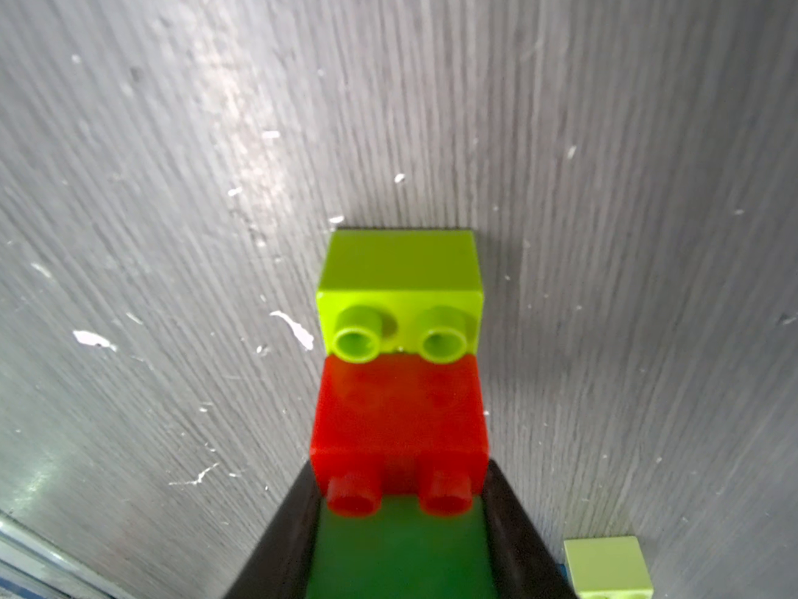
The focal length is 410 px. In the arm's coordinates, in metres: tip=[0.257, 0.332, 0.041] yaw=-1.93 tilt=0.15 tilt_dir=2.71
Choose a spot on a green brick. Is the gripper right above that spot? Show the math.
Green brick: at (398, 560)
Going straight down, the gripper lands at: (416, 367)
Error right in the picture ≈ -0.002 m
Error up in the picture ≈ 0.015 m (as if seen from straight overhead; perspective puts the point's pixel below the landing spot)
Picture right, in the arm's axes = (cos(yaw), sin(yaw)) = (cos(-1.93), sin(-1.93)) = (-0.352, -0.936)
Picture up, in the arm's axes = (-sin(yaw), cos(yaw)) = (0.936, -0.352)
Move = error right * picture right + error up * picture up = -0.002 * (-0.352, -0.936) + 0.015 * (0.936, -0.352) = (0.015, -0.003) m
Target = tip + move = (0.257, 0.332) + (0.015, -0.003) = (0.272, 0.329) m
Length of the move = sqrt(0.015^2 + (-0.003)^2) = 0.015 m
Lined up (within 0.02 m)? 0.015 < 0.02, so yes
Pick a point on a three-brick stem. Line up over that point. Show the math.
Three-brick stem: at (398, 414)
Going straight down, the gripper lands at: (416, 367)
Error right in the picture ≈ -0.002 m
Error up in the picture ≈ 0.029 m (as if seen from straight overhead; perspective puts the point's pixel below the landing spot)
Picture right, in the arm's axes = (cos(yaw), sin(yaw)) = (cos(-1.93), sin(-1.93)) = (-0.352, -0.936)
Picture up, in the arm's axes = (-sin(yaw), cos(yaw)) = (0.936, -0.352)
Move = error right * picture right + error up * picture up = -0.002 * (-0.352, -0.936) + 0.029 * (0.936, -0.352) = (0.028, -0.008) m
Target = tip + move = (0.257, 0.332) + (0.028, -0.008) = (0.285, 0.324) m
Length of the move = sqrt(0.028^2 + (-0.008)^2) = 0.029 m
Lined up already (within 0.02 m)? 0.029 >= 0.02, so no
